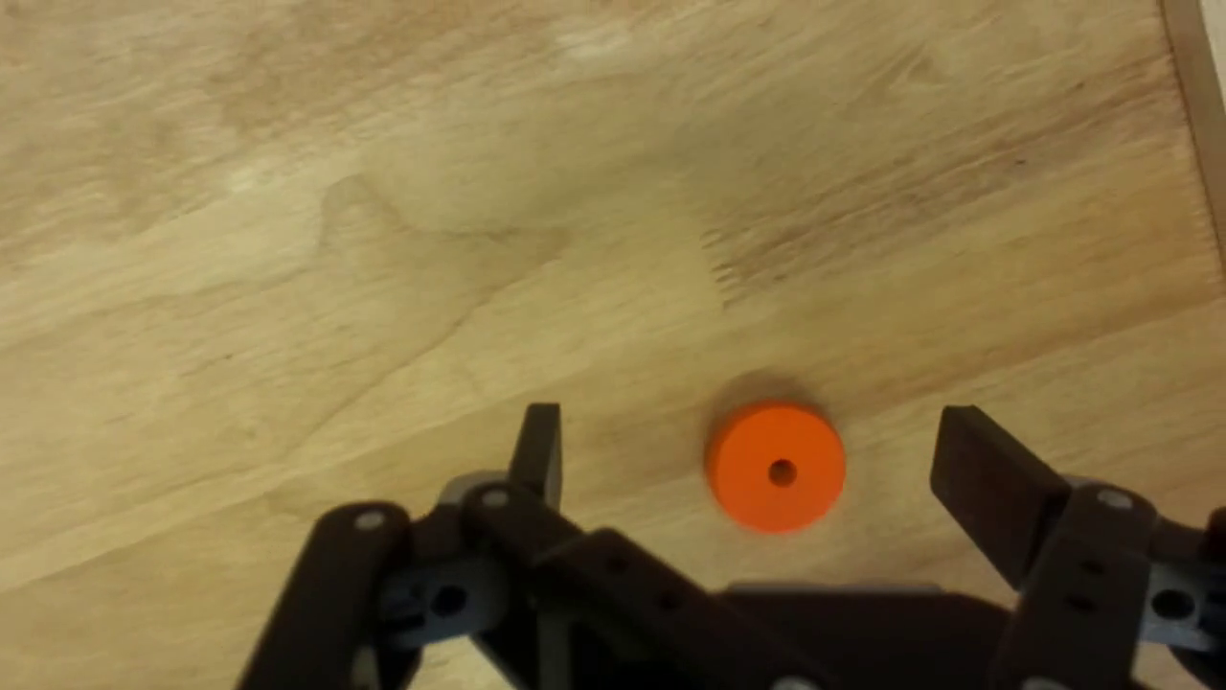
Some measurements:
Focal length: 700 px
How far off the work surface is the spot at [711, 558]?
0 mm

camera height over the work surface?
191 mm

